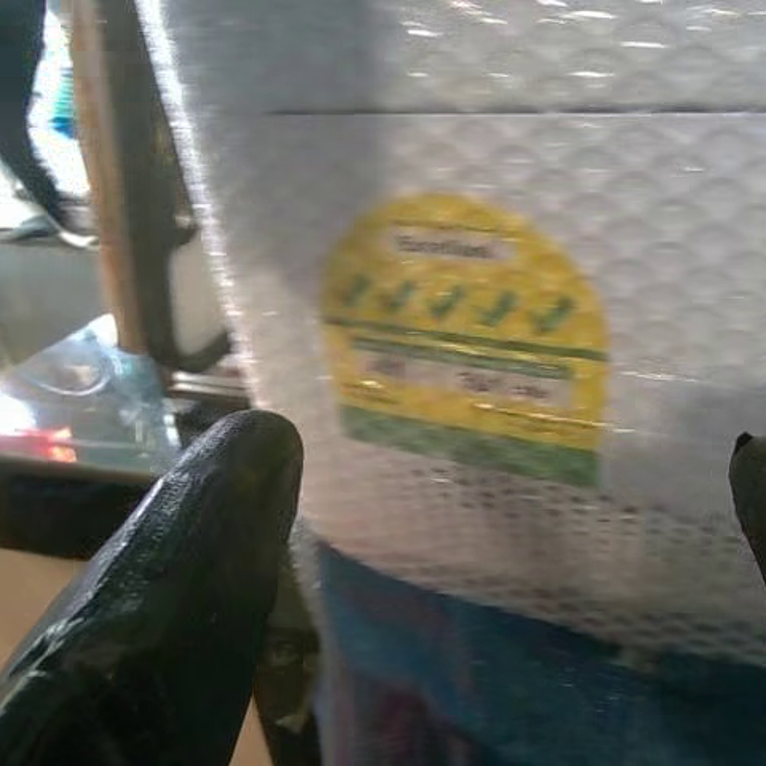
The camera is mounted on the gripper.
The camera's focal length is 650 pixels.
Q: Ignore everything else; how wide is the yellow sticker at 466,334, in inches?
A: Around 3.1 inches across.
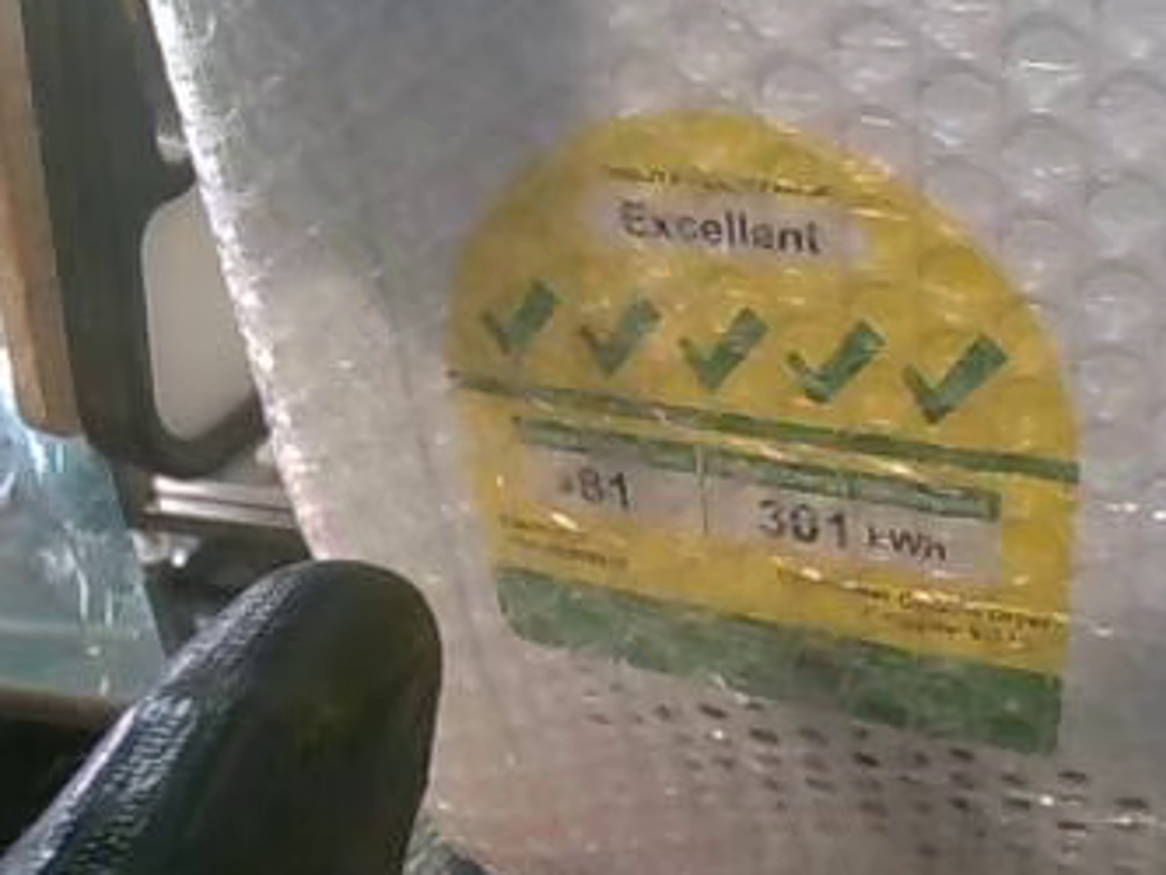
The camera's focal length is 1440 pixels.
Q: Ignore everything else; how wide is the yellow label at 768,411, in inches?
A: Around 3.2 inches across.
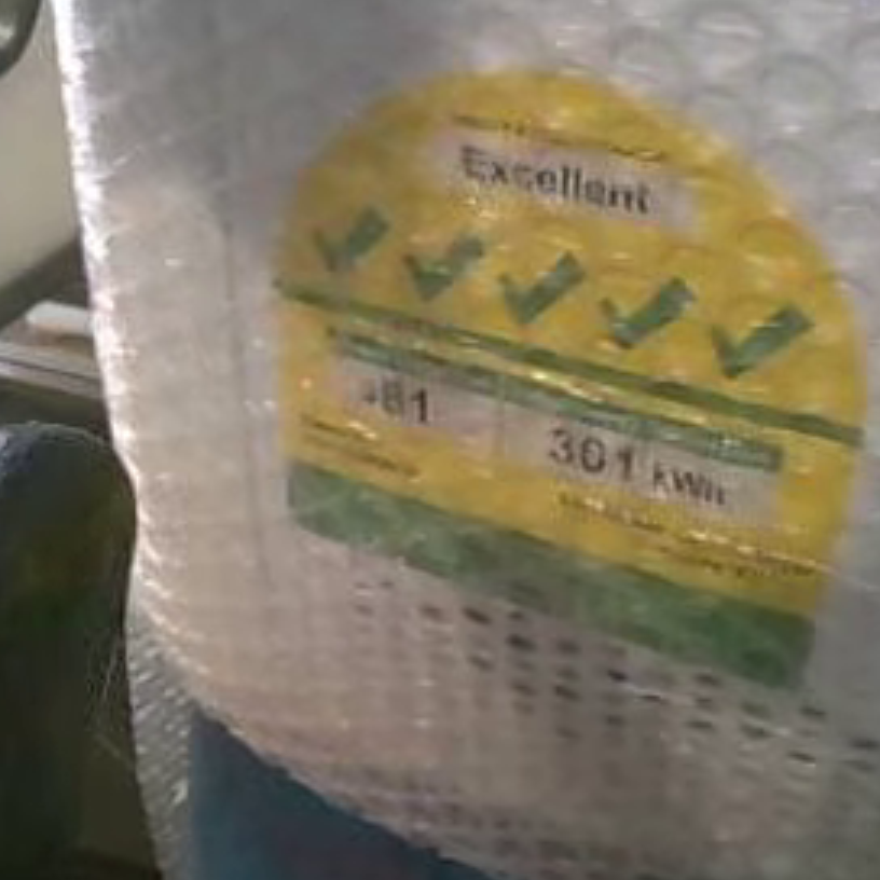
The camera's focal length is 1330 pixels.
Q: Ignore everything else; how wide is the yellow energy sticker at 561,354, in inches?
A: Around 3.1 inches across.
